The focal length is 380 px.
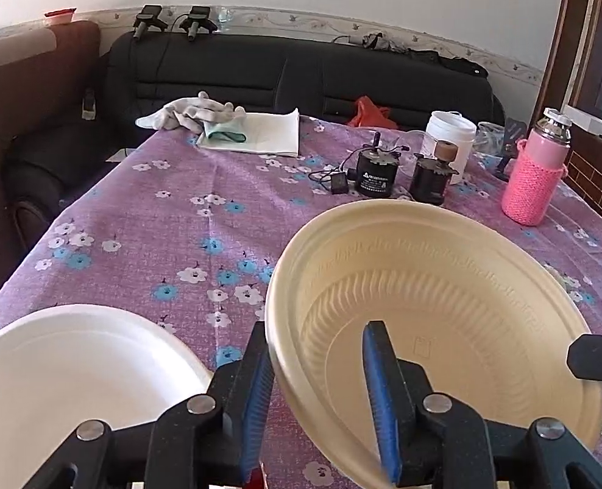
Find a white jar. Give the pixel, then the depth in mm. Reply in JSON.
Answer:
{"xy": [451, 134], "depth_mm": 553}

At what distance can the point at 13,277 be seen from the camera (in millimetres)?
294

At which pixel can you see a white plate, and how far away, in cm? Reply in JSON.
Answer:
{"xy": [61, 408], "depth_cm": 16.4}

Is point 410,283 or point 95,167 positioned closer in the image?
point 410,283

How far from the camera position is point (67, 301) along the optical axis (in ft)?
0.929

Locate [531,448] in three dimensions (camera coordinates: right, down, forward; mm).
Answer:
(49, 45, 61)

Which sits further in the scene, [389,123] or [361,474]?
[389,123]

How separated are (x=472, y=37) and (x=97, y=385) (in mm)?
2025

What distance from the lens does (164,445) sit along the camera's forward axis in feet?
0.212

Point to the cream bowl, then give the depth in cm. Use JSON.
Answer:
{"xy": [436, 348], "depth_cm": 16.5}

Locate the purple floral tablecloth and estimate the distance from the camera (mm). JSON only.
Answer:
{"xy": [177, 238], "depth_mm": 389}

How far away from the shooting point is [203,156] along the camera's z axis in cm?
57.1

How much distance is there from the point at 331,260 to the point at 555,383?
11.8cm

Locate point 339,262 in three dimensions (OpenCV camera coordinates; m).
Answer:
(0.016, 0.008, 0.158)

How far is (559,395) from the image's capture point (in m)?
0.125

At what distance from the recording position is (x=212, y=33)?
1.489 meters

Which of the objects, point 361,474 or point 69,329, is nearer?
point 361,474

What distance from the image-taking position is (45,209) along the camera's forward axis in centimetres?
111.1

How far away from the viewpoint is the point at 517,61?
159.0 cm

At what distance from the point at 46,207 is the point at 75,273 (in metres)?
1.071

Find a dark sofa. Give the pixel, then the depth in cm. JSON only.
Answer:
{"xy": [299, 80], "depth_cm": 144.1}

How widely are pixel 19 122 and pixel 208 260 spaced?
1284 mm

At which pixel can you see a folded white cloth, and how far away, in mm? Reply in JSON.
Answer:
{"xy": [256, 131], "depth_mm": 666}
